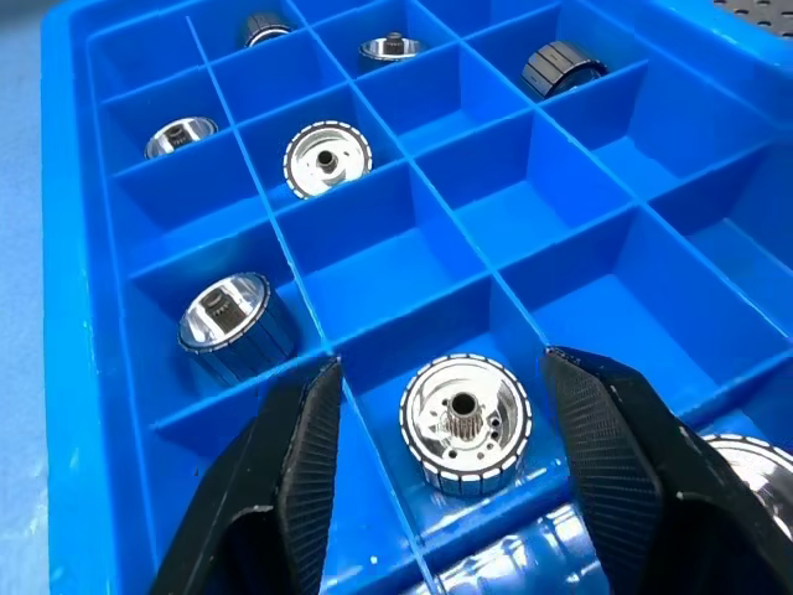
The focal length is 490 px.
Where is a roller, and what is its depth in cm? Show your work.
Position in the image: (464, 424)
Endpoints: (465, 353), (465, 495)
Size in the image = 495 - 353 = 142 px
True size ≈ 3.9 cm
Distance from the camera = focal length * true size / size in the image = 490 * 3.9 / 142 = 13.5 cm
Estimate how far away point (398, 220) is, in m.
0.189
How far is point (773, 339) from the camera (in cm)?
12.2
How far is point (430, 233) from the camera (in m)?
0.182
